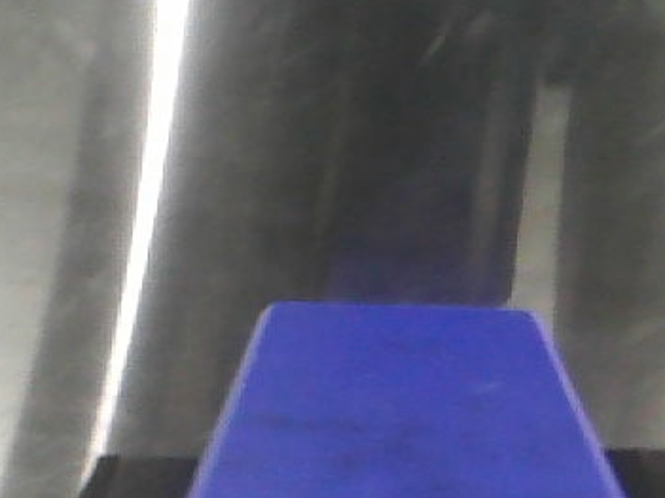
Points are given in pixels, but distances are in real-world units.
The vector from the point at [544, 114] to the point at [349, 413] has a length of 9.3 centimetres.
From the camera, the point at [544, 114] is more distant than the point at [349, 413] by 7.5 centimetres.
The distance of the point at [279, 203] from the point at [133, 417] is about 5.8 centimetres.
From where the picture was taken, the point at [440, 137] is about 17.3 centimetres away.
